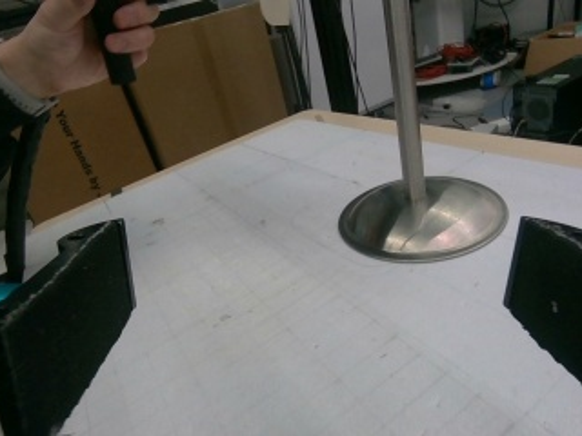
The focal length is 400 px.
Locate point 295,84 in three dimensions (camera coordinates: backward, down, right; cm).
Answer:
(-172.0, -58.1, 1.8)

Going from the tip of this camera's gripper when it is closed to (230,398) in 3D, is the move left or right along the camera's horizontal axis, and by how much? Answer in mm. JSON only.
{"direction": "left", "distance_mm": 42}

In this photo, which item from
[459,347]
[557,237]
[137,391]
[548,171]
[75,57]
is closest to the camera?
[557,237]

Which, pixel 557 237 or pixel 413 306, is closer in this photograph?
pixel 557 237

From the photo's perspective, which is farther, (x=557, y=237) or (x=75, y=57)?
(x=75, y=57)

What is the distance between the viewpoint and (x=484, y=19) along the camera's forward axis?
3008 millimetres

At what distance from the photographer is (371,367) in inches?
9.35

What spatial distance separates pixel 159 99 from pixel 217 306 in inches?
55.39

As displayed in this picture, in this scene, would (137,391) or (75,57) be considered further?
(75,57)

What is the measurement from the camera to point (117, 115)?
147.9 cm

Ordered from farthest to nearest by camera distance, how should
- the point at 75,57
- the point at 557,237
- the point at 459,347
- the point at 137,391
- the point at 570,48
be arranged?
the point at 570,48 → the point at 75,57 → the point at 137,391 → the point at 459,347 → the point at 557,237

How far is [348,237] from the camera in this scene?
361 millimetres

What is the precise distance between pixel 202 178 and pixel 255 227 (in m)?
0.207

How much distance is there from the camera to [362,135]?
23.46 inches

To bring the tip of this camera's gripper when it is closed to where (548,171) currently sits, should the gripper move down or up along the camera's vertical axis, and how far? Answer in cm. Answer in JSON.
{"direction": "up", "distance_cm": 5.1}

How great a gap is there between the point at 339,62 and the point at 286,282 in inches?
50.19

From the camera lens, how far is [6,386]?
0.055m

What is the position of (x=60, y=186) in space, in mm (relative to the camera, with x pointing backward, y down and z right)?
(-1415, -117, -846)

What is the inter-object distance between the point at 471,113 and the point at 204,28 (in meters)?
1.647

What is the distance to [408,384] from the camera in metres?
0.223

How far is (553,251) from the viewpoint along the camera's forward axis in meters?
0.081

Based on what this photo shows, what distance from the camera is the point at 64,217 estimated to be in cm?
59.9

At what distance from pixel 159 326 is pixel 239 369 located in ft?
0.311

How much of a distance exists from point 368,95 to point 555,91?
984 mm

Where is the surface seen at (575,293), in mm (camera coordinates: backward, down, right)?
(-77, 14, 54)

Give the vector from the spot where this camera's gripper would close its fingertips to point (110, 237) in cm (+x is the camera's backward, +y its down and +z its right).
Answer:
(2.9, -0.2, -4.3)

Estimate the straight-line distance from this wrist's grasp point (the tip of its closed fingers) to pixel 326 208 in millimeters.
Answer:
315
